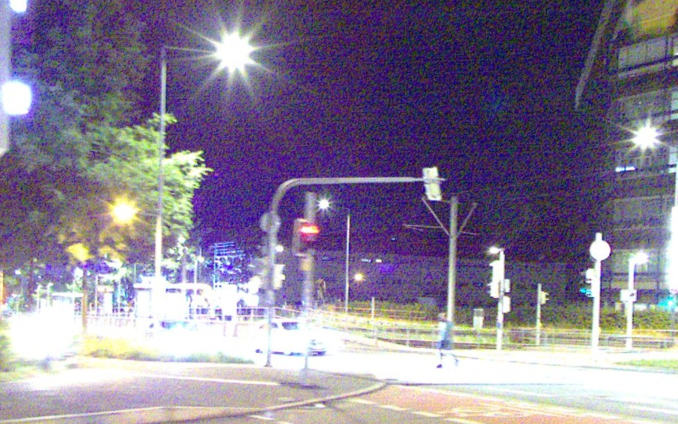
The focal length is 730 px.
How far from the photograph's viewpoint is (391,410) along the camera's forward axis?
33.5ft

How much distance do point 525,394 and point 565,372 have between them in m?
6.77

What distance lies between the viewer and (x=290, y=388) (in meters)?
11.8

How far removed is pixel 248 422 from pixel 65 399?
2.24 meters

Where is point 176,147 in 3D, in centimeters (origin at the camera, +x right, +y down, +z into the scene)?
(-725, -282, 3225)

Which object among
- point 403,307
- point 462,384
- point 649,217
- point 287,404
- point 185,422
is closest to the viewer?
point 185,422

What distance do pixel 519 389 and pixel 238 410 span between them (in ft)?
19.8

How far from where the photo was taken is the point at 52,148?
2885 centimetres

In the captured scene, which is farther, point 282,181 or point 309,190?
point 282,181

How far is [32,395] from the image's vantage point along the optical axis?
8.20 m

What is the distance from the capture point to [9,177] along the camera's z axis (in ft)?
108

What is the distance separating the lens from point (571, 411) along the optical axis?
10901 millimetres

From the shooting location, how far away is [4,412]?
7.23 m

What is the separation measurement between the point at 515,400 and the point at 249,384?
13.7 feet

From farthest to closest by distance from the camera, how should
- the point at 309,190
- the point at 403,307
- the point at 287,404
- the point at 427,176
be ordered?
the point at 403,307
the point at 427,176
the point at 309,190
the point at 287,404

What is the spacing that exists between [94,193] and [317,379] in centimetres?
1758

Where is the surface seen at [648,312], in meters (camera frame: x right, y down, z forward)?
(20.80, 6.84, 54.90)

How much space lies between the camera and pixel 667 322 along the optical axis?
156ft

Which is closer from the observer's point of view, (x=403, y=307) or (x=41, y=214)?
(x=41, y=214)

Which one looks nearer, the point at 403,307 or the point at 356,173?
the point at 356,173

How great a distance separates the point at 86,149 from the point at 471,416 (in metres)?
23.9

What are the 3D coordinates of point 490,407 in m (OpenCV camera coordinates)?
(2.17, 2.76, 11.09)

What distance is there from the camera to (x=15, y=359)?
35.4ft
